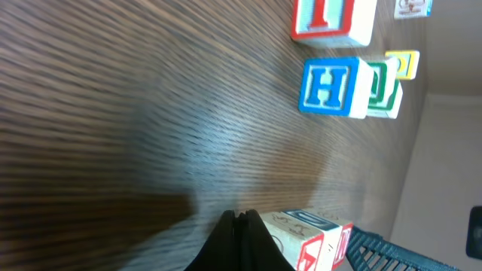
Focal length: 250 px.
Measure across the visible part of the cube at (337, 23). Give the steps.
Real span ≈ 4.1 cm
Opposite edges: (292, 23), (373, 23)
Span in pixels = 373 - 292 = 81 px
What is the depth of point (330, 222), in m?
0.155
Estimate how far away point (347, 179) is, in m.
0.253
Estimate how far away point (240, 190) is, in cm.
11.7
